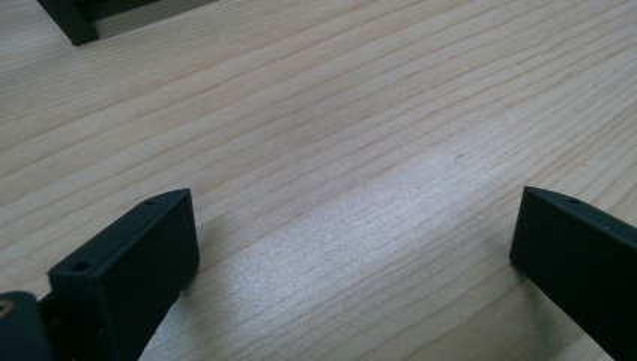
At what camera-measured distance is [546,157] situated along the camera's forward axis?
104 mm

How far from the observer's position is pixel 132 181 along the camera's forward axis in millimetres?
100

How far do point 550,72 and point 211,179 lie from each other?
12.8 cm

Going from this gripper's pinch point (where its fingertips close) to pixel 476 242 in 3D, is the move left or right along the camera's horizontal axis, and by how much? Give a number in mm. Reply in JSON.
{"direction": "right", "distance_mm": 34}

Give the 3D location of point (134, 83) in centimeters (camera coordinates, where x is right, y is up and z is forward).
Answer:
(-6.8, 3.6, 12.0)

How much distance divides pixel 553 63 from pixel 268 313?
136 millimetres

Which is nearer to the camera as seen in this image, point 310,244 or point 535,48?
point 310,244

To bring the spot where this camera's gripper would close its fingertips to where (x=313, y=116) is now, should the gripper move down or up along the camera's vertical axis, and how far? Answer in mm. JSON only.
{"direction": "up", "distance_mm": 30}

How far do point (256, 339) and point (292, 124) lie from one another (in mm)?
66

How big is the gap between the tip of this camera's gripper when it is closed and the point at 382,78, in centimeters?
4.8

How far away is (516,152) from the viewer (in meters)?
0.10

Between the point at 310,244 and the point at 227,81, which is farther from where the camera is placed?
the point at 227,81

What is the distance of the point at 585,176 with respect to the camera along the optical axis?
0.10 meters

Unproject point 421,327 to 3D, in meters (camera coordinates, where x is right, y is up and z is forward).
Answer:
(0.025, -0.036, 0.081)

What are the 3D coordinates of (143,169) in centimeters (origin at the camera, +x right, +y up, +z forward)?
(-5.5, 0.4, 10.2)

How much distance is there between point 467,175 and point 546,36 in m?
0.08

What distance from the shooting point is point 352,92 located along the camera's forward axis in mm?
117

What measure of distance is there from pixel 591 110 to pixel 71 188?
17.3 centimetres

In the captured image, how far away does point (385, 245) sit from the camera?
9.1 cm

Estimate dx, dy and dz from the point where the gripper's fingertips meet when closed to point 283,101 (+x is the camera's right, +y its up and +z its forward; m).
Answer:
(-0.022, 0.036, 0.002)

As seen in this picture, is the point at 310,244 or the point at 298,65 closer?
the point at 310,244

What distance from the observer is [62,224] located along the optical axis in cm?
9.3

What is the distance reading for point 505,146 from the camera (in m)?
0.11

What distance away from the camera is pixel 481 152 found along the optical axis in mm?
105

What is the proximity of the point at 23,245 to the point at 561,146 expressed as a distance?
0.17m
